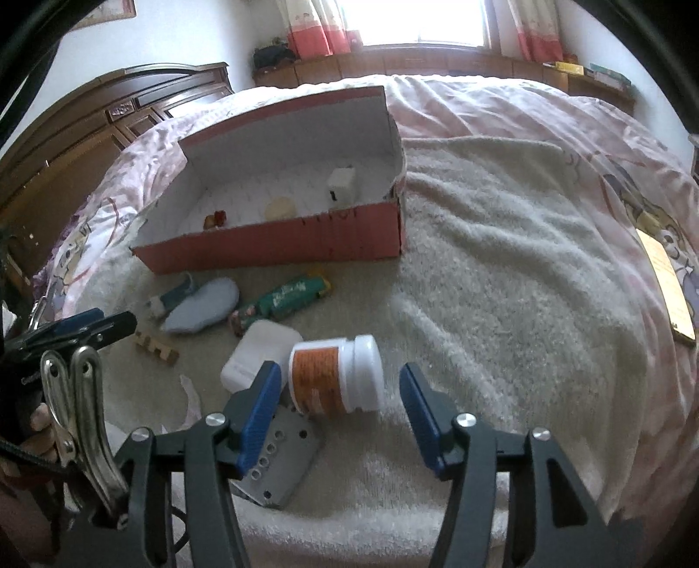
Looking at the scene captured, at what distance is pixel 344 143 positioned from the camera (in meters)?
0.272

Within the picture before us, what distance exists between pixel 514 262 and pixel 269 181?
0.277m

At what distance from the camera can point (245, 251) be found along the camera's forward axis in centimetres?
20.5

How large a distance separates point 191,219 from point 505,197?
363 millimetres

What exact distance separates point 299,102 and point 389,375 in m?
0.277

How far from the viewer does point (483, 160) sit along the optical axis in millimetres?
243

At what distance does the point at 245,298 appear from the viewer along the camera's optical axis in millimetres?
207

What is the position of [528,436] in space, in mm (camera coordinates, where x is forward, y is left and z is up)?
(61, -60, -44)

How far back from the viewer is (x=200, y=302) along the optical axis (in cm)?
20.1

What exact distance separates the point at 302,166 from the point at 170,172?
44.8cm

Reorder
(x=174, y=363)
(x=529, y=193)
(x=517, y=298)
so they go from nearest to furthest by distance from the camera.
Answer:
(x=517, y=298)
(x=174, y=363)
(x=529, y=193)

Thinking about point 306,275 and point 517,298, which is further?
point 306,275

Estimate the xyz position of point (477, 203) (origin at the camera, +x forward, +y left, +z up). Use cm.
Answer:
(20.9, -12.7, 8.7)

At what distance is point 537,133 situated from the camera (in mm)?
242

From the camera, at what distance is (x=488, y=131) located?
0.269 metres

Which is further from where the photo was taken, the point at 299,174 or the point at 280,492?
the point at 299,174

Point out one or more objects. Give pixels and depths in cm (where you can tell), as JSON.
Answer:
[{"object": "red cardboard box", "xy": [280, 249], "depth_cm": 19.8}, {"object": "flat yellowish card", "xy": [669, 280]}, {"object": "orange label", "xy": [333, 376], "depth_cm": 12.2}, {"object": "cream towel", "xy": [503, 284], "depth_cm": 16.2}]

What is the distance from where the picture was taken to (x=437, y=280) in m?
0.178
